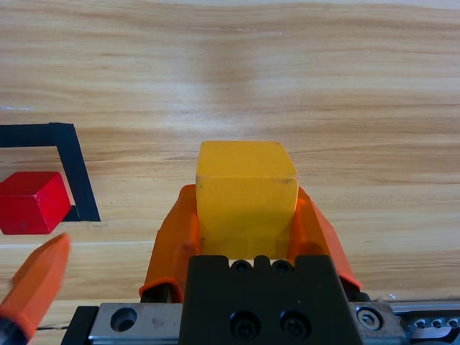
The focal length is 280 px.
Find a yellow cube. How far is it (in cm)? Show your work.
Position in the image: (246, 179)
Edge pixels: (197, 199), (296, 199)
Span in pixels = 296 - 197 = 99 px
True span ≈ 4.0 cm
Depth = focal length × true span / span in pixels = 280 × 4.0 / 99 = 11.3 cm
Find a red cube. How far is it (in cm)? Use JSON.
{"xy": [34, 198], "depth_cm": 21.6}
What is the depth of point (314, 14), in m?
0.197
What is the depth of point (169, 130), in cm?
23.7
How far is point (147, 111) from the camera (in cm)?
22.8
